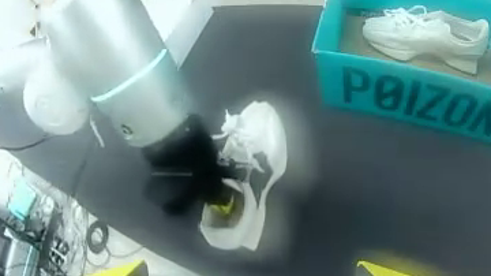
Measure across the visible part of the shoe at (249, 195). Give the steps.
Real size ≈ 26.9 cm
Endpoints: (248, 247), (252, 103)
Size in the image = sqrt((252 - 248)^2 + (247 - 103)^2) = 144 px
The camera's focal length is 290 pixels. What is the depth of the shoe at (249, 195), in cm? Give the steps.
Distance from the camera = focal length * real size / size in the image = 290 * 26.9 / 144 = 54.2 cm
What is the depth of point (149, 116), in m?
0.273
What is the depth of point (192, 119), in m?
0.335
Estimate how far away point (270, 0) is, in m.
1.872
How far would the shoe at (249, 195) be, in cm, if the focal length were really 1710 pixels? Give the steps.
Distance from the camera = focal length * real size / size in the image = 1710 * 26.9 / 144 = 319.4 cm
